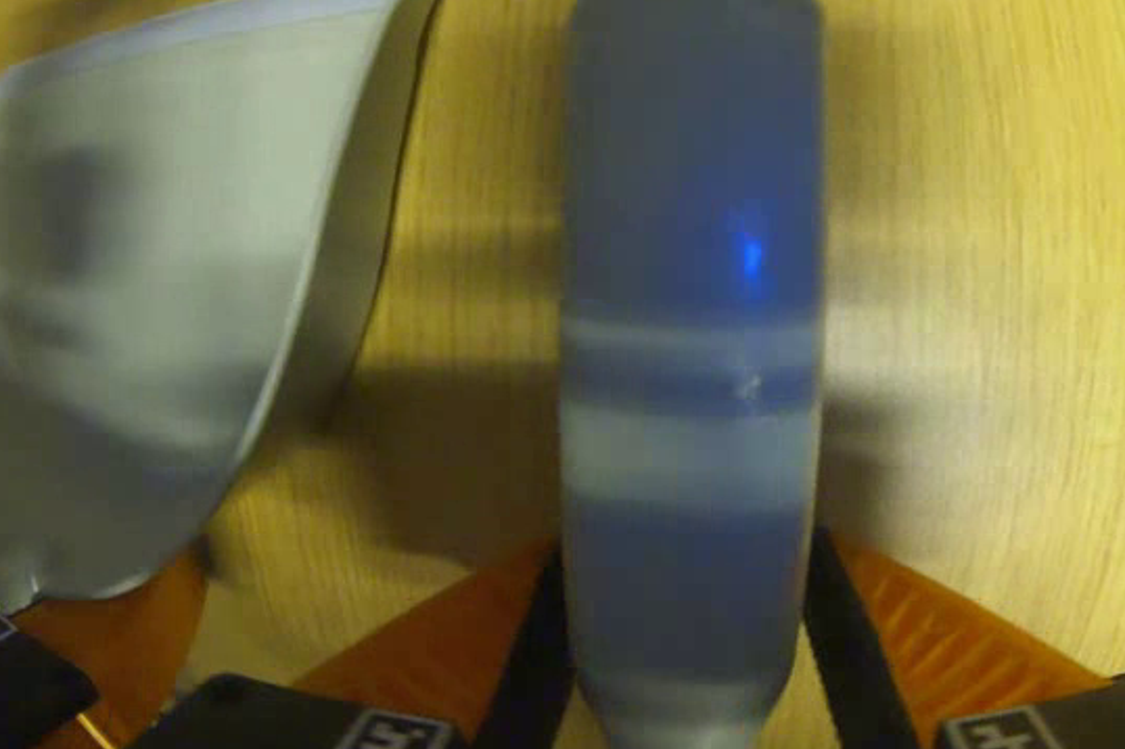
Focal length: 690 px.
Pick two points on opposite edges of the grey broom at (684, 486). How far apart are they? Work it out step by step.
Actual size ≈ 3.4 cm
Opposite edges: (562, 485), (815, 489)
Size in the image = √((815 − 562)² + (489 − 485)²) = 253 px
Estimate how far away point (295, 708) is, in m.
0.071
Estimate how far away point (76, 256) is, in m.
0.137
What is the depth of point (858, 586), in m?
0.116
